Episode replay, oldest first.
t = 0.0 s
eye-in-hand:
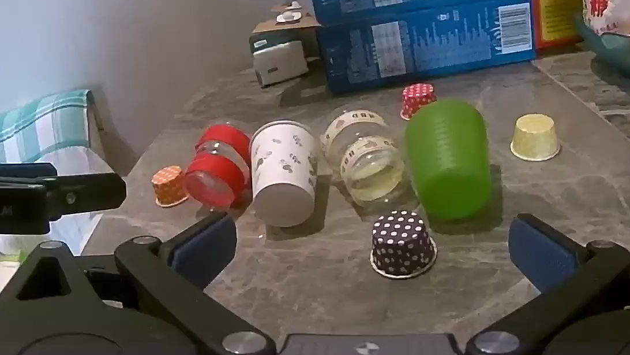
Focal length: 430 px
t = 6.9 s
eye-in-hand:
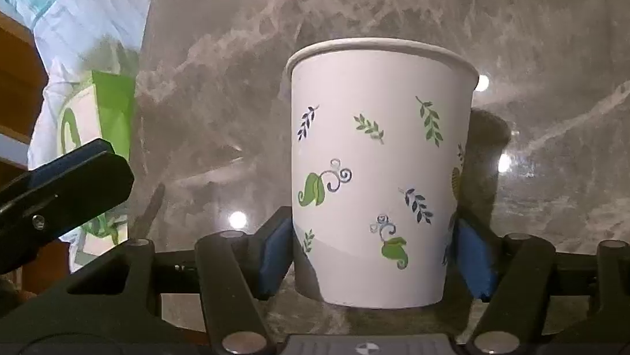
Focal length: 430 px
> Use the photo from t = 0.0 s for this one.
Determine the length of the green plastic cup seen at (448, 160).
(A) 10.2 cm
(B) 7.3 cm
(A) 10.2 cm
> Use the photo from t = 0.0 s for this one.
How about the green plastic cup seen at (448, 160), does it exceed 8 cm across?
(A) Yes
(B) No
(B) No
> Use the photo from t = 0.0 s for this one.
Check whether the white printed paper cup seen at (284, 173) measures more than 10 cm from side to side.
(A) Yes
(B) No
(B) No
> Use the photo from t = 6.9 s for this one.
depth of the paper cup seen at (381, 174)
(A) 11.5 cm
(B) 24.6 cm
(A) 11.5 cm
